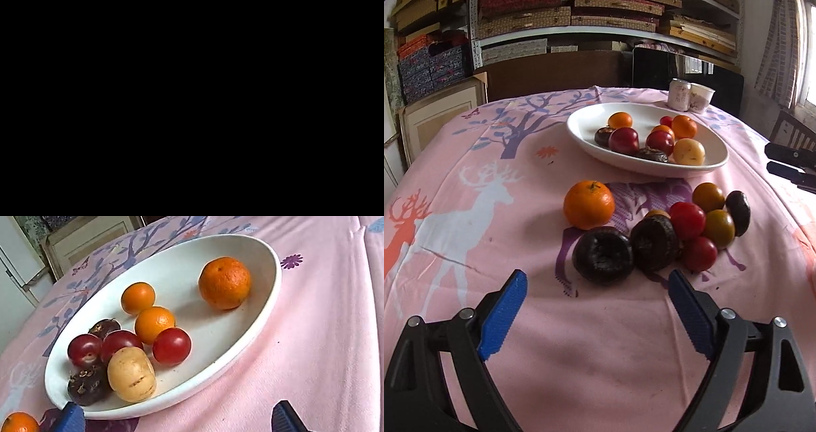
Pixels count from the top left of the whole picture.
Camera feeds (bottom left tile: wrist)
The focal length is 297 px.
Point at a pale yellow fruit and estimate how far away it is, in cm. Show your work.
Position in the image: (130, 375)
Endpoints: (110, 385), (152, 365)
Span in pixels = sqrt((152 - 110)^2 + (385 - 365)^2) = 47 px
True span: about 3.4 cm
Depth = focal length * true span / span in pixels = 297 * 3.4 / 47 = 21.5 cm
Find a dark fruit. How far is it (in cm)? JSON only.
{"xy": [86, 385], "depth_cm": 23.6}
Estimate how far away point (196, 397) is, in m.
0.215
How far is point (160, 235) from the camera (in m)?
0.573
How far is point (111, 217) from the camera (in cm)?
127.9
